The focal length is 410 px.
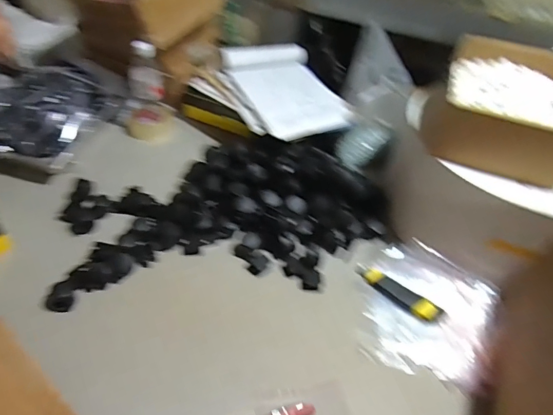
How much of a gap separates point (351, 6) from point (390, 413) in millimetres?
890

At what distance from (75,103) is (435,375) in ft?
3.016

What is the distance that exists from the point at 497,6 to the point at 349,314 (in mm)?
688

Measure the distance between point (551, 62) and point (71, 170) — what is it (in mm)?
987

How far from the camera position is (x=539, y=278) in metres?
0.718

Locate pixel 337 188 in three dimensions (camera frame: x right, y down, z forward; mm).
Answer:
(114, -37, 852)

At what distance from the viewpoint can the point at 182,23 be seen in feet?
3.337

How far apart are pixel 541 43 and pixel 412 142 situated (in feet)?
1.046

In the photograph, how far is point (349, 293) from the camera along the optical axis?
29.93 inches

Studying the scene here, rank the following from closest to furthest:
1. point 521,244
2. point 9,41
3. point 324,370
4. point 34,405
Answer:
point 34,405, point 324,370, point 521,244, point 9,41

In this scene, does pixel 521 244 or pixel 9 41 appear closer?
pixel 521 244

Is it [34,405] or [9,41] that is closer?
[34,405]

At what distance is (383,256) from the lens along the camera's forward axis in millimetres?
825

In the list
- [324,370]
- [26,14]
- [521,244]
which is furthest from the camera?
[26,14]

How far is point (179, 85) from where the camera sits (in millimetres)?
1050

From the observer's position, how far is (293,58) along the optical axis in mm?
1117

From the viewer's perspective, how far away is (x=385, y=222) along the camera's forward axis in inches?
35.89

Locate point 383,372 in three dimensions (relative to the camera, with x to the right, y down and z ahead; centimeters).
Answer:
(16.3, 26.2, 66.6)

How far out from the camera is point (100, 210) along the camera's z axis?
0.814 metres

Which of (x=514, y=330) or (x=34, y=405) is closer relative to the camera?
(x=34, y=405)

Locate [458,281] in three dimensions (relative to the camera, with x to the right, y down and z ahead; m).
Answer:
(0.317, 0.135, 0.785)

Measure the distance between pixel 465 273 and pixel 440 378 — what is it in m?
0.200

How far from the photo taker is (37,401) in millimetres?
527
